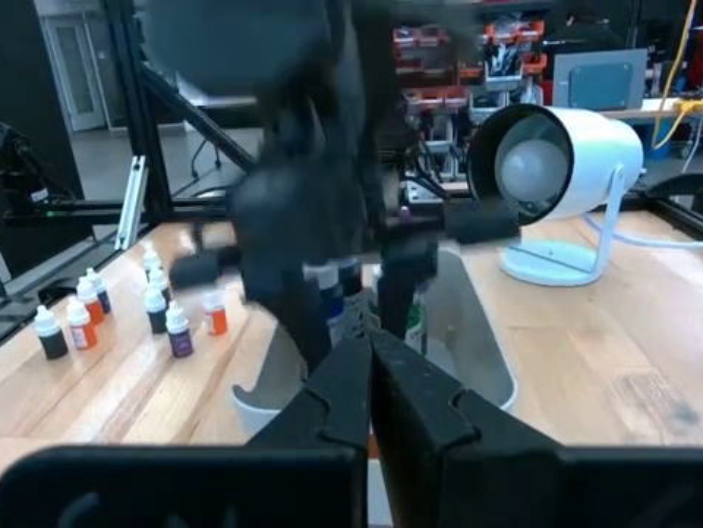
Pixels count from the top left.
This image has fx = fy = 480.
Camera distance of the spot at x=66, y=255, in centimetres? The camera is 277.0 cm from the spot at x=66, y=255.
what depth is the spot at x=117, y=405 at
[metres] 0.345 m, roughly.
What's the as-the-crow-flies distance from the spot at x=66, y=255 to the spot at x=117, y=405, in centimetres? I'd say 288.8 cm.
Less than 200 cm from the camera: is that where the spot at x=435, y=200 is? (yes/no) Yes
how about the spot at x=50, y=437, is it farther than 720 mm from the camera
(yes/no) No
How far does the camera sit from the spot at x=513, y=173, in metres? Roughly 0.473 m from the viewpoint.
